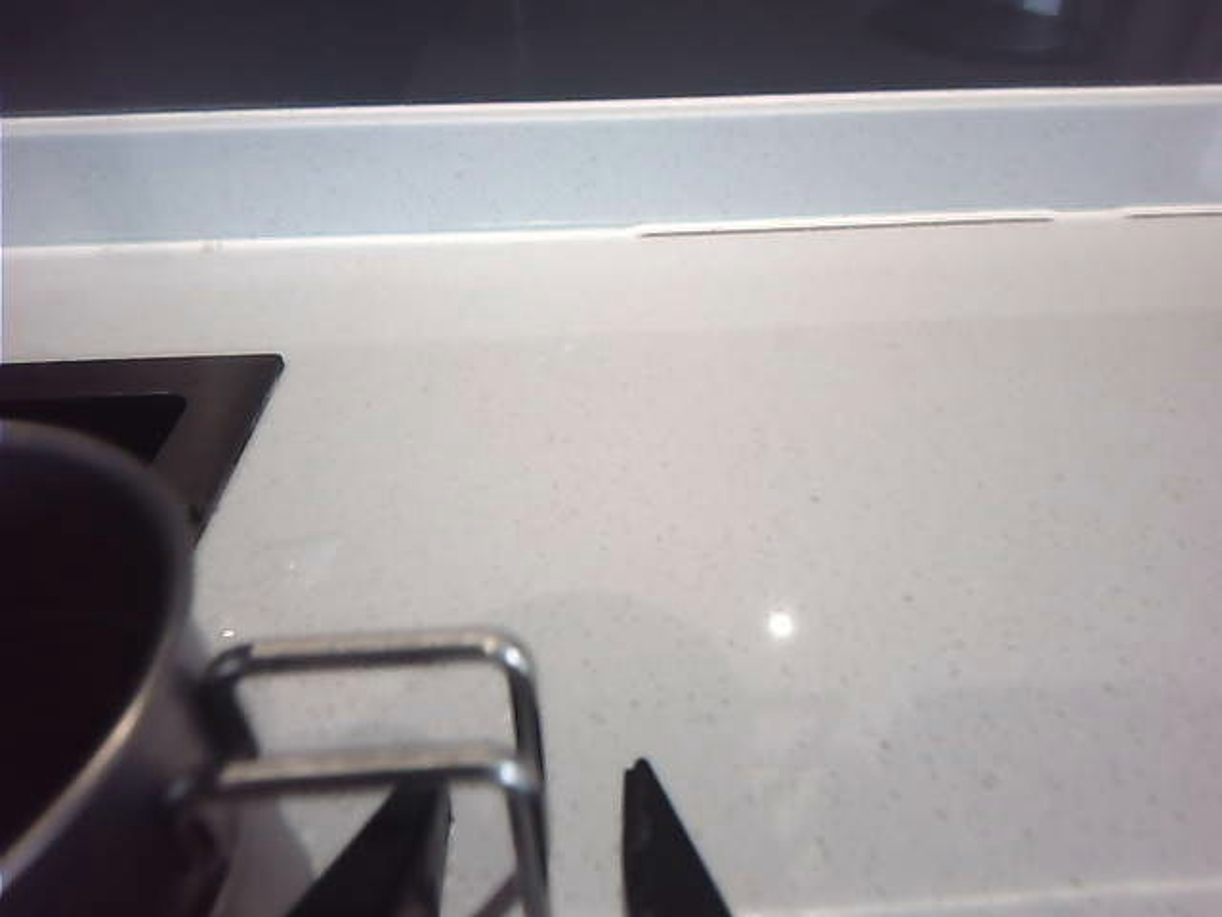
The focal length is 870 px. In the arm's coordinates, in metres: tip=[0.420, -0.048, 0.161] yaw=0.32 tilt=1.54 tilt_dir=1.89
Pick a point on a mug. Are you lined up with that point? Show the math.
Mug: pixel (86, 669)
Spot straight below the gripper: below the image
Error right in the image ≈ -0.059 m
Error up in the image ≈ 0.018 m
Image right, in the arm's axes = (cos(yaw), sin(yaw)) = (cos(0.32), sin(0.32)) = (0.949, 0.315)
Image up, in the arm's axes = (-sin(yaw), cos(yaw)) = (-0.315, 0.949)
Move = error right × image right + error up × image up = -0.059 × (0.949, 0.315) + 0.018 × (-0.315, 0.949) = (-0.062, -0.002) m
New position = tip + move = (0.420, -0.048) + (-0.062, -0.002) = (0.358, -0.050) m
Distance to move = √((-0.062)² + (-0.002)²) = 0.062 m
Lined up (within 0.02 m)? 0.062 ≥ 0.02, so no
